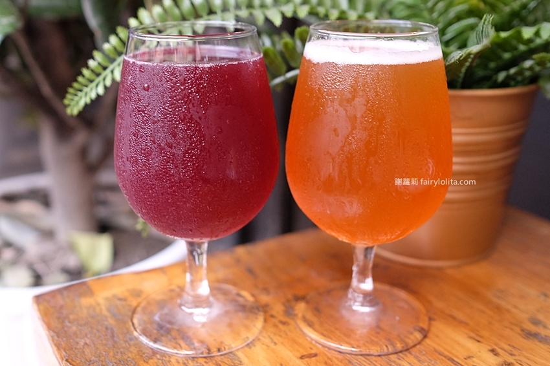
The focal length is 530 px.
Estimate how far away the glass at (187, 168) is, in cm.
29.4
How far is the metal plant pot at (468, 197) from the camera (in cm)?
40.3
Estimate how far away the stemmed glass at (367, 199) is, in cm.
29.4
